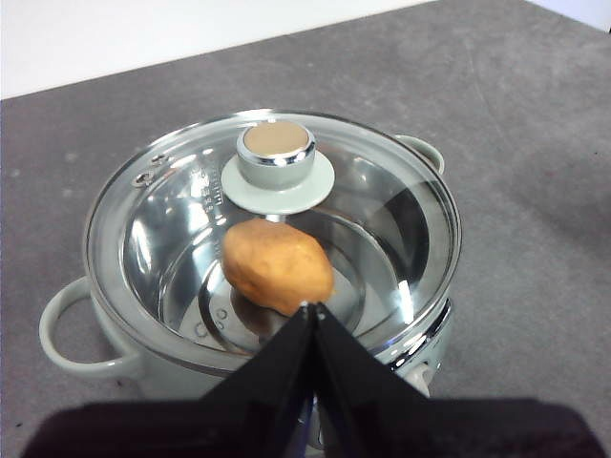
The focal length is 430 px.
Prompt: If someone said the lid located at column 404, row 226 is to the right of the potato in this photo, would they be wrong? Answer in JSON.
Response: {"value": "no"}

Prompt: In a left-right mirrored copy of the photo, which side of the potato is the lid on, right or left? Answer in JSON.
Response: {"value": "left"}

